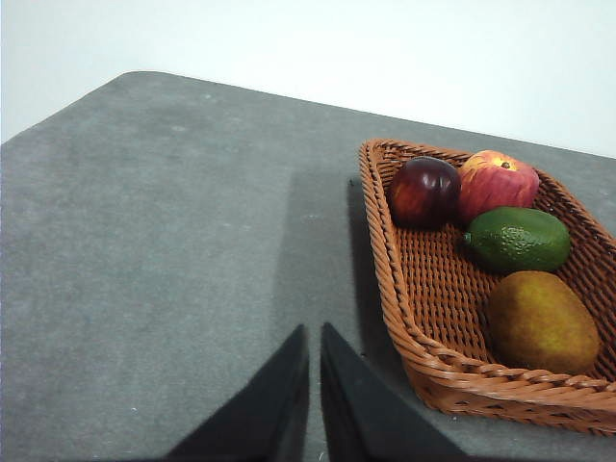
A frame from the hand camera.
Input: Before grasping, the arm should get the red apple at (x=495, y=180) into the image centre. Should the camera yaw right or left?
Output: right
Input: Which way must the camera pan, left or right, for the red apple to arrive at the middle of the frame?
Output: right
Input: After a pan to centre the brown wicker basket at (x=435, y=291) that goes twice as far as needed, on which side of centre does the brown wicker basket at (x=435, y=291) end up, right or left?
Output: left
